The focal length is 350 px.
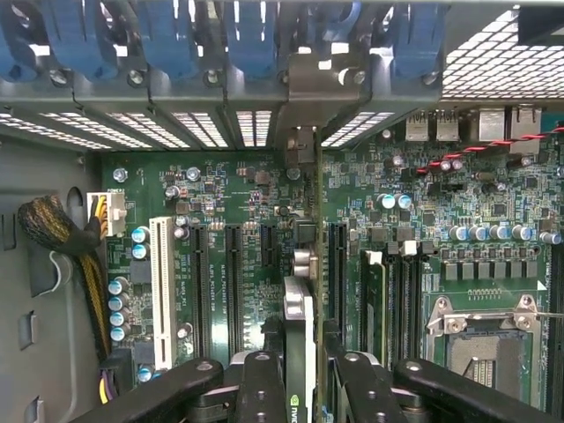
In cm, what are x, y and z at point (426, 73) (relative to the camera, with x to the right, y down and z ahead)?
(4.0, -3.9, 9.4)

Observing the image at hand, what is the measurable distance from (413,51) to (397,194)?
5.26 inches

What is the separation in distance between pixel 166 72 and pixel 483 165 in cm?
19.9

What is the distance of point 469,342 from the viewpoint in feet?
0.713

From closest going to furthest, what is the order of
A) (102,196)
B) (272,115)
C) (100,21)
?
(100,21) → (272,115) → (102,196)

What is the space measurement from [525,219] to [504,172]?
0.034 m

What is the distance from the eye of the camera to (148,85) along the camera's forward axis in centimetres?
9.5

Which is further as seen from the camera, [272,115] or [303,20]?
[272,115]

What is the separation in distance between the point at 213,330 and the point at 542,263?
212mm

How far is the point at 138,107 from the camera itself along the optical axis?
102mm

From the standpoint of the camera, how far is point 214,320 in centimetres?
20.8

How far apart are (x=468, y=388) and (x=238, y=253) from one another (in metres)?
0.142

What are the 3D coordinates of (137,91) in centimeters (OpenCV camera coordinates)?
(-4.0, -3.4, 9.5)

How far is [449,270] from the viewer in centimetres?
21.0

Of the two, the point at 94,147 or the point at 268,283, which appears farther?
the point at 268,283

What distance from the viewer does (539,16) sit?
77mm

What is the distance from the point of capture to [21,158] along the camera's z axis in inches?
5.60

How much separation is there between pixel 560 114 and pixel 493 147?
52mm

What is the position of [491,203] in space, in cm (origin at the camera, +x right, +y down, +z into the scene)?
(13.2, -0.8, 21.5)

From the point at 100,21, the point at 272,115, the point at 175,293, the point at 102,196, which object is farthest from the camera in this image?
the point at 175,293

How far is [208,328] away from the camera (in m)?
0.208

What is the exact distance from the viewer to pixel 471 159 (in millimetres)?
213
